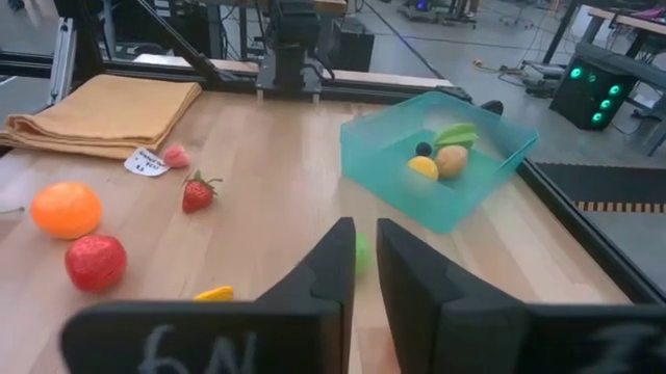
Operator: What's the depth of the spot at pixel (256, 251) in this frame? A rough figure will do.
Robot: 0.34 m
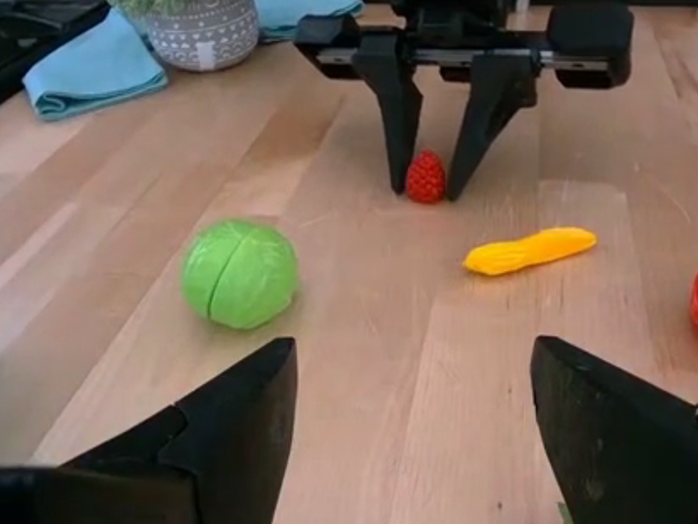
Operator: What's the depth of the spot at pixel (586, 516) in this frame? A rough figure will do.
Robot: 0.08 m
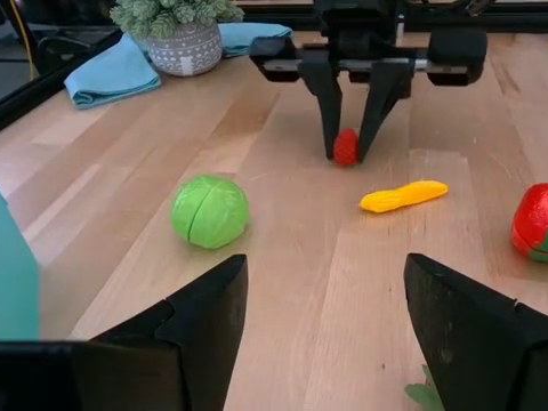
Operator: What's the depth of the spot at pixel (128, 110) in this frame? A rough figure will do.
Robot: 0.42 m
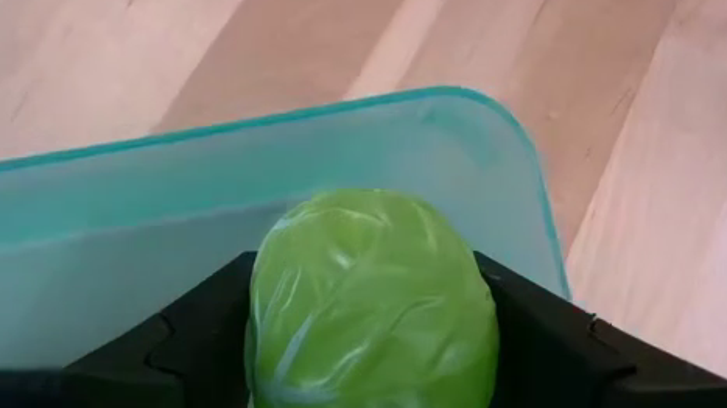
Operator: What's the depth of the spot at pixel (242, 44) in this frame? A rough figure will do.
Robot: 0.16 m
